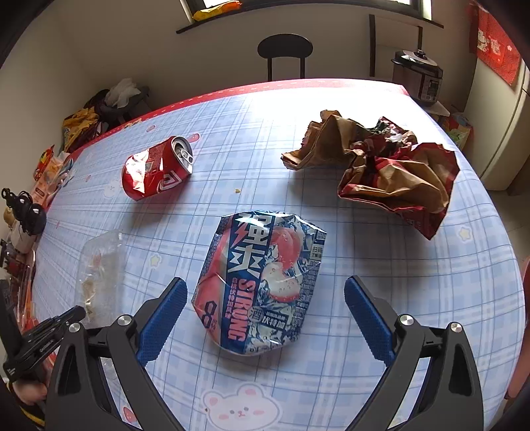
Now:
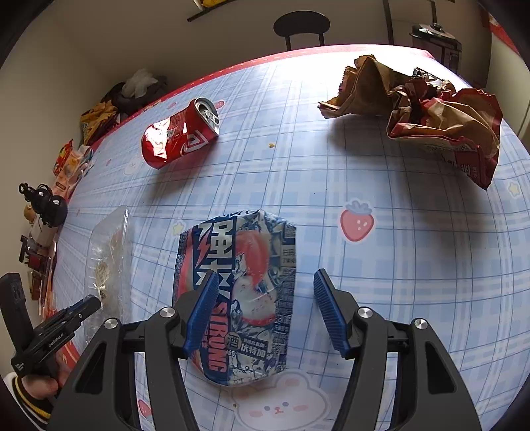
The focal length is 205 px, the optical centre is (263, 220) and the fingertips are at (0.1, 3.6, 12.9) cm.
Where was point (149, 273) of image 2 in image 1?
[129, 297]
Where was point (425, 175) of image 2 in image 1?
[371, 225]
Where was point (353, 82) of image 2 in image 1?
[315, 138]
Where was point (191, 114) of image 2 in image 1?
[168, 154]
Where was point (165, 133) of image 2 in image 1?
[143, 166]
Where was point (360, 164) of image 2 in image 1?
[313, 215]
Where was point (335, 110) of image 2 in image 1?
[295, 165]
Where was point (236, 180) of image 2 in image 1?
[205, 221]
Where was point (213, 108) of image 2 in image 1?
[188, 146]
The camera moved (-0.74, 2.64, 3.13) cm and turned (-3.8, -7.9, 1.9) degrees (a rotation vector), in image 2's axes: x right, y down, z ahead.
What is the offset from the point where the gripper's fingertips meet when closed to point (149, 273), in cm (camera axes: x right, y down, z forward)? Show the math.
Match in image 1: (129, 297)
Lens distortion: too large to triangulate
Estimated depth ≈ 18.2 cm
Right of the camera ≈ -11.8 cm
Down from the camera ≈ 5.4 cm
From the fingertips = (right, down, depth) - fingertips = (-11.8, 5.4, 18.2) - (0.1, 3.6, 12.9) = (-11.9, 1.8, 5.3) cm
Between the fingers? no
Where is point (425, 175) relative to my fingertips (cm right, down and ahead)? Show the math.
Match in image 1: (371, 225)
Lens distortion: too large to triangulate
Estimated depth ≈ 12.2 cm
Right of the camera ≈ 12.9 cm
Down from the camera ≈ -3.6 cm
From the fingertips = (right, down, depth) - fingertips = (12.9, -3.6, 12.2) - (0.1, 3.6, 12.9) = (12.8, -7.2, -0.7) cm
Between the fingers? no
